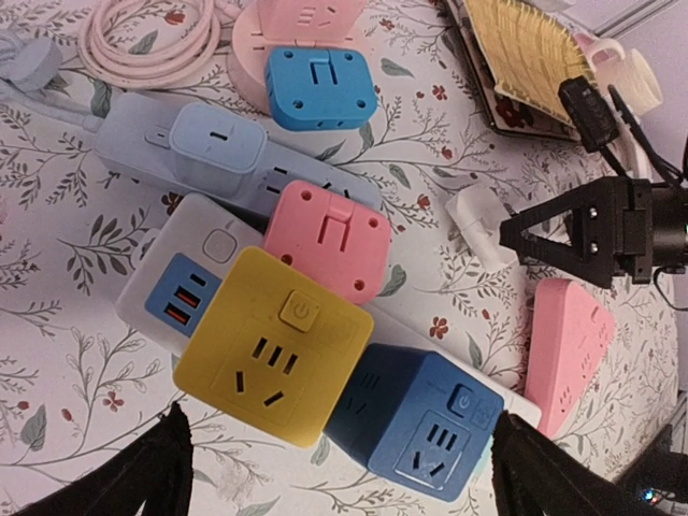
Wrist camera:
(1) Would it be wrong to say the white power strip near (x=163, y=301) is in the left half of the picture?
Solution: No.
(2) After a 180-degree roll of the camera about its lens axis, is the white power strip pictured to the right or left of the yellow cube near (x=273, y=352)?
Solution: Right.
